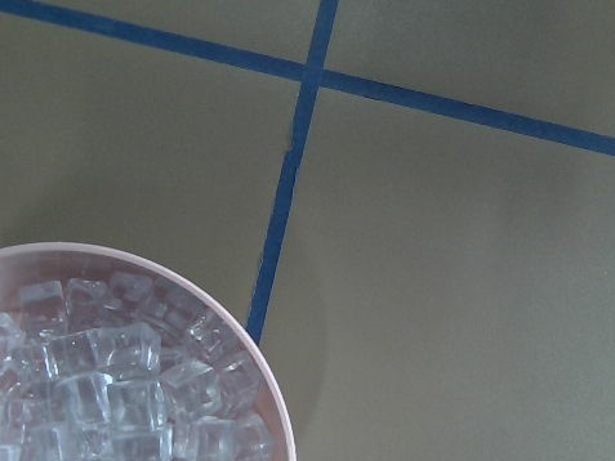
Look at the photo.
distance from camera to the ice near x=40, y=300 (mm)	299
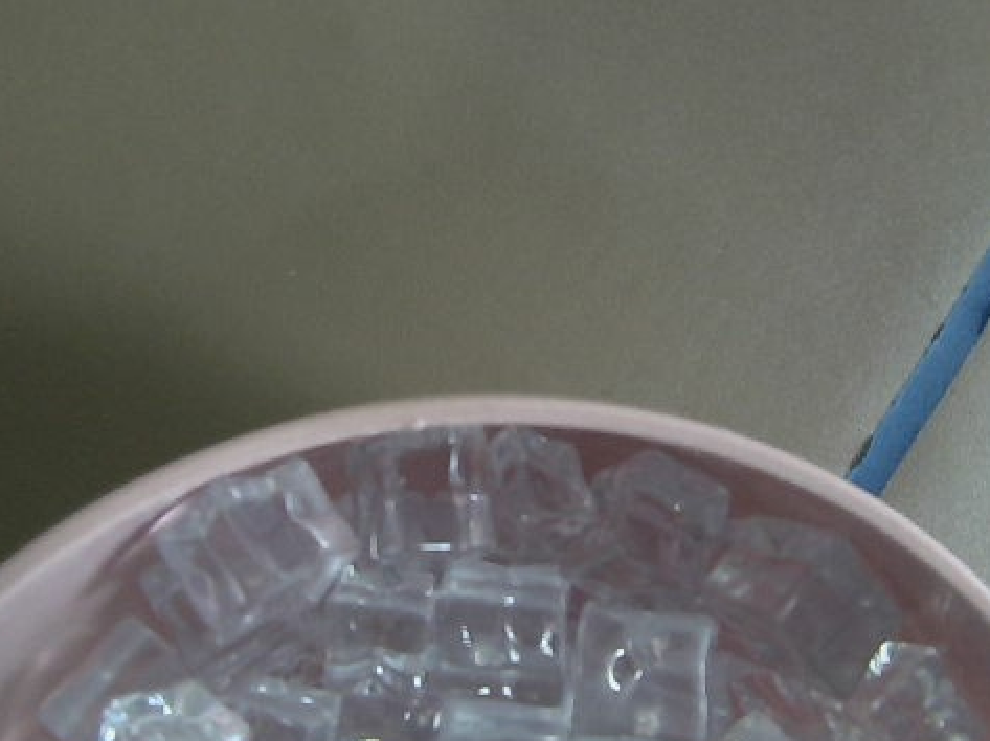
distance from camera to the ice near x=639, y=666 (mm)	173
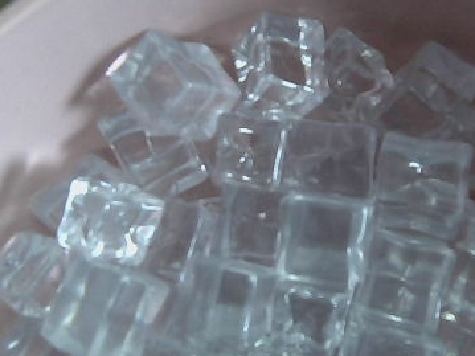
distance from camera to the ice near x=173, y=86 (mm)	163
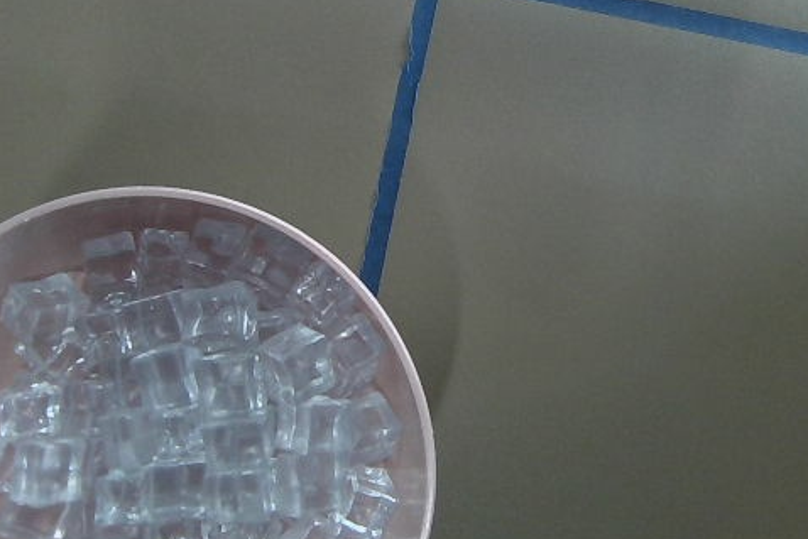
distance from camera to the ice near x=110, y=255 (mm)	317
